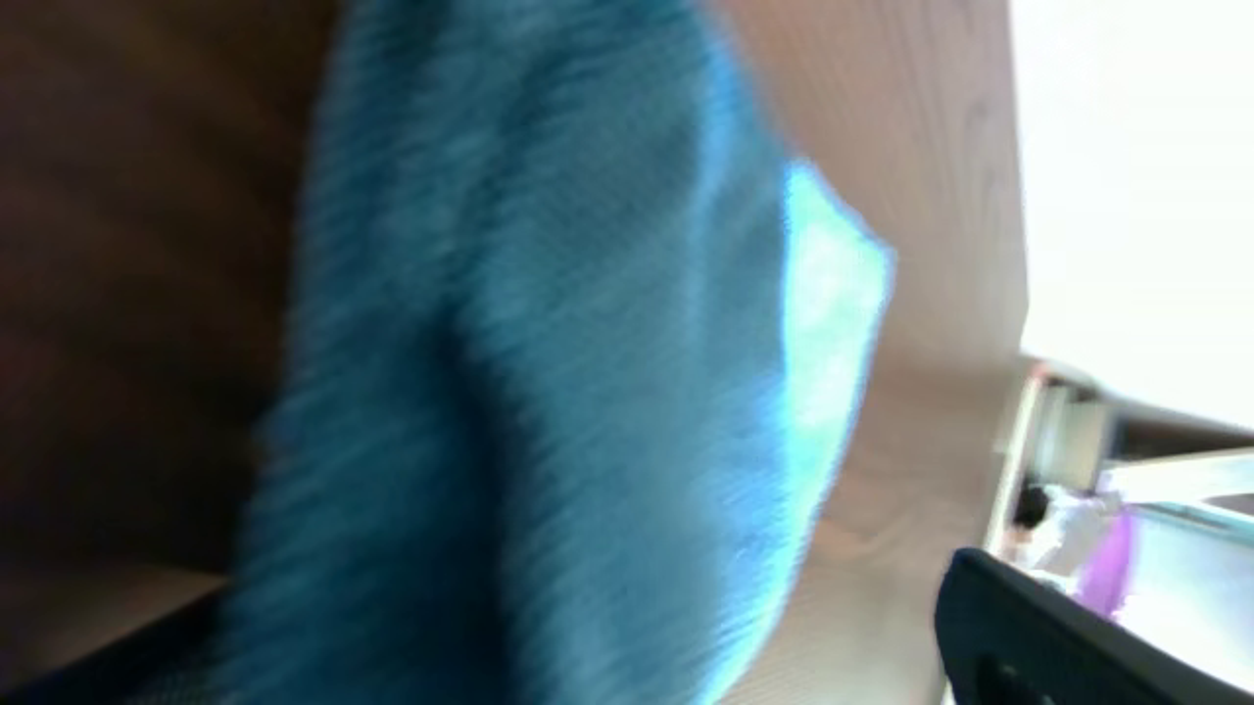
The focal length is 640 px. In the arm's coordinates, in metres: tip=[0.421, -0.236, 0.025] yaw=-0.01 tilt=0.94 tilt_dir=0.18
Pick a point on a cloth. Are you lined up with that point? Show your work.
Cloth: at (502, 584)
Where the gripper would land if it went straight down: (463, 499)
Gap right in the picture ≈ -0.019 m (measured parallel to the ground, though from here the point appears right of the landing spot)
Gap up in the picture ≈ 0.009 m (measured parallel to the ground, though from here the point appears below the landing spot)
Picture right, in the arm's axes = (cos(yaw), sin(yaw)) = (cos(-0.01), sin(-0.01)) = (1.000, -0.010)
Picture up, in the arm's axes = (-sin(yaw), cos(yaw)) = (0.010, 1.000)
Move = gap right * picture right + gap up * picture up = -0.019 * (1.000, -0.010) + 0.009 * (0.010, 1.000) = (-0.019, 0.009) m
Target = tip + move = (0.421, -0.236) + (-0.019, 0.009) = (0.402, -0.227) m
Length of the move = sqrt((-0.019)^2 + 0.009^2) = 0.021 m
Lined up (within 0.02 m)? 0.021 >= 0.02, so no
